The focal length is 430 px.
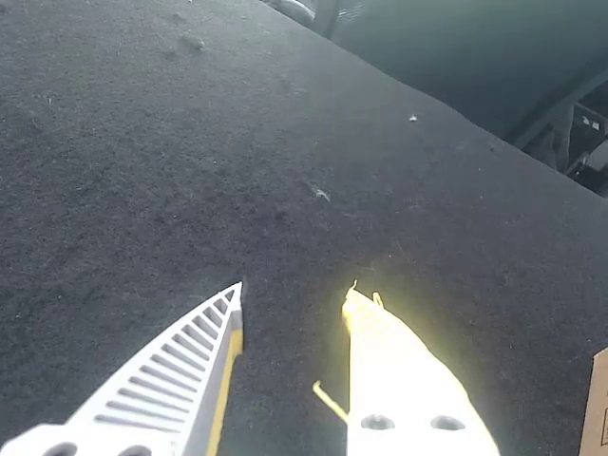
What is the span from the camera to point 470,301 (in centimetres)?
26.1

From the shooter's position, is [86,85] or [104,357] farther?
[86,85]

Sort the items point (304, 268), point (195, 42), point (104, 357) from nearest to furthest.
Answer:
point (104, 357)
point (304, 268)
point (195, 42)

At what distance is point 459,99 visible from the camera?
0.777m

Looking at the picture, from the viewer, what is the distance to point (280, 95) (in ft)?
1.154

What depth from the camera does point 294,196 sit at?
280mm

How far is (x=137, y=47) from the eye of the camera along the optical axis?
0.342 m

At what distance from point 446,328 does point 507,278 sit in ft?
0.232

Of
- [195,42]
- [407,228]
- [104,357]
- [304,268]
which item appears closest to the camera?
[104,357]

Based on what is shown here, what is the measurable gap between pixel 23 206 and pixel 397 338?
0.201m

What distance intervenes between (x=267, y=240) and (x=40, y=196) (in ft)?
0.401

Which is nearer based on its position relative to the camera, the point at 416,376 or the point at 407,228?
the point at 416,376

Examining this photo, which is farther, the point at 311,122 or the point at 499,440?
the point at 311,122

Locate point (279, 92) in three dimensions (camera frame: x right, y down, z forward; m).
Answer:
(-0.010, -0.106, 0.354)

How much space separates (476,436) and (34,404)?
163mm

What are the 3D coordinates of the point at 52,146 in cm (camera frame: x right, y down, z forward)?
(-13.9, -4.4, 25.1)

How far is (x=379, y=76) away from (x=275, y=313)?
0.291m

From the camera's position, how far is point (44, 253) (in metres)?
0.207

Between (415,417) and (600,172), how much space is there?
61.31 inches

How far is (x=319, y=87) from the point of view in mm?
377

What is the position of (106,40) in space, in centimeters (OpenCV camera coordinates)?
(-14.4, -14.1, 33.6)

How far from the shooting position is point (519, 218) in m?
0.330

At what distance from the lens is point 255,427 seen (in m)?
0.182
